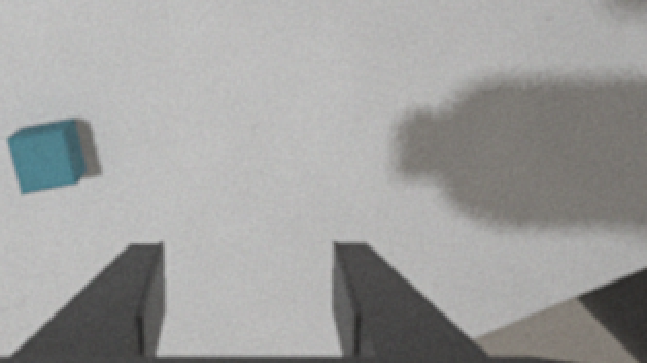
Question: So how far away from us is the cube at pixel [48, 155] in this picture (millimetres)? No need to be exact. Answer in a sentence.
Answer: It's about 387 mm away.

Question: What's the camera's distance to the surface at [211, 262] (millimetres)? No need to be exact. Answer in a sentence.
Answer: I'd say 443 mm.

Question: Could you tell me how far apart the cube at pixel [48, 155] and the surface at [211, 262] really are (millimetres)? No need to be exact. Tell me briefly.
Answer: Straight line: 110 mm.

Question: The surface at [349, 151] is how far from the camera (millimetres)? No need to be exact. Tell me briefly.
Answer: Approximately 433 mm.

